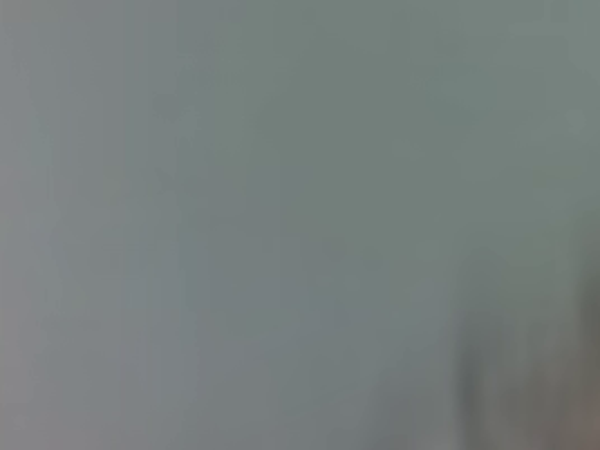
what is distance between the spot at pixel column 218, row 269 and the spot at pixel column 464, row 343
Answer in m.
The straight-line distance between the spot at pixel column 218, row 269 and the spot at pixel column 464, row 343 is 0.04 m.
i need the depth for the spot at pixel column 348, row 372
Answer in m.
Along the camera's viewing axis, the spot at pixel column 348, row 372 is 0.19 m out.
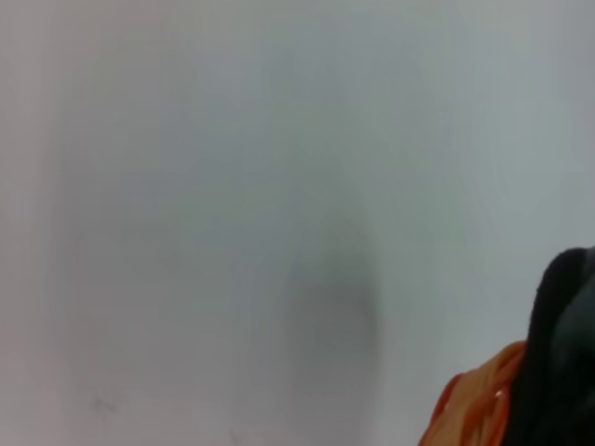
what is distance between the spot at pixel column 222, row 396 and the spot at pixel column 505, row 58
Answer in m.
The straight-line distance between the spot at pixel column 222, row 396 and the spot at pixel column 505, row 58 is 0.25 m.
i need the depth for the spot at pixel column 538, row 219
Answer in m.
Along the camera's viewing axis, the spot at pixel column 538, row 219 is 0.40 m out.
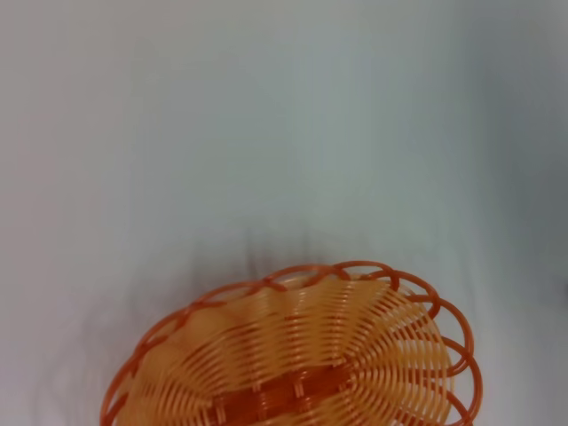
what is distance between the spot at pixel column 225, row 359 and the spot at pixel column 556, row 233
Answer in m.
The straight-line distance between the spot at pixel column 225, row 359 and the spot at pixel column 556, row 233 is 0.21 m.
i need the depth for the spot at pixel column 16, row 314
Answer in m.
Along the camera's viewing axis, the spot at pixel column 16, row 314 is 0.22 m out.
